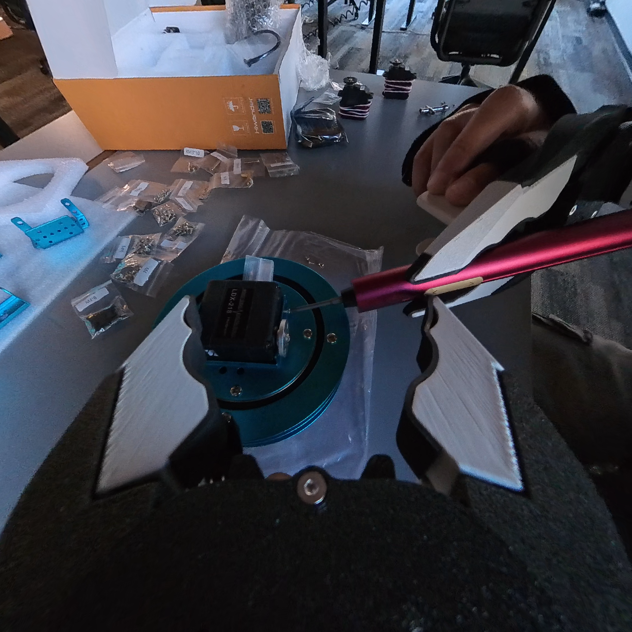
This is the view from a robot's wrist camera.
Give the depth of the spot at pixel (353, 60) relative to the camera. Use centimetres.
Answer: roughly 256.1 centimetres
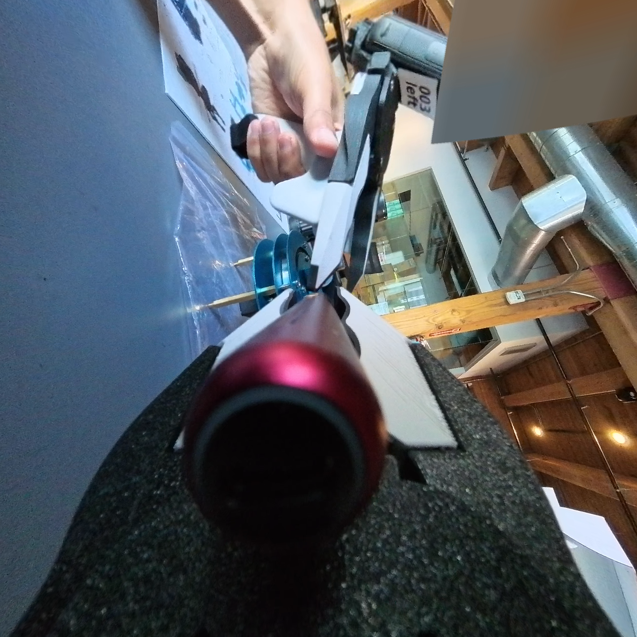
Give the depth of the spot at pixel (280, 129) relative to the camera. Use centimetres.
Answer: roughly 20.9 centimetres
